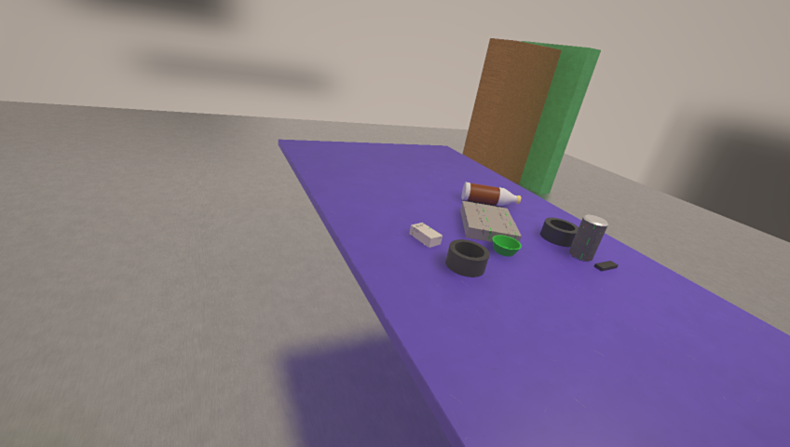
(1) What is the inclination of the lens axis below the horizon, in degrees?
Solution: 26°.
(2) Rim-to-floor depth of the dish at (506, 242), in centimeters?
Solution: 3 cm.
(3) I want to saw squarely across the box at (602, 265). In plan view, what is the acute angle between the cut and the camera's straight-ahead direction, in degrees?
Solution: 27°.
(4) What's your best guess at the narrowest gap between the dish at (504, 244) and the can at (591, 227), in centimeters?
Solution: 17 cm.
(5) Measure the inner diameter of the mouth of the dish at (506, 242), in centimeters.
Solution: 7 cm.
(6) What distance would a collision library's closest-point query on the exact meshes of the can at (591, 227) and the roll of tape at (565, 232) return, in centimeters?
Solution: 2 cm.
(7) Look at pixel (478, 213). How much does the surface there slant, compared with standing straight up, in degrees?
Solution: 90°.
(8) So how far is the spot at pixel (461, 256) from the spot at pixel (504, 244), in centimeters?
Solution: 24 cm.
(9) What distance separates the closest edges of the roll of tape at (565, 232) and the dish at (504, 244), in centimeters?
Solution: 16 cm.
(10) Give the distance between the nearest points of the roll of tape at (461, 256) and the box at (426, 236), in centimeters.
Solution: 6 cm.
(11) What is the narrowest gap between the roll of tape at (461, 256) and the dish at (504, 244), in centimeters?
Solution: 8 cm.
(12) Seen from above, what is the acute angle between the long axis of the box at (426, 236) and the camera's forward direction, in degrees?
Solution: 43°.
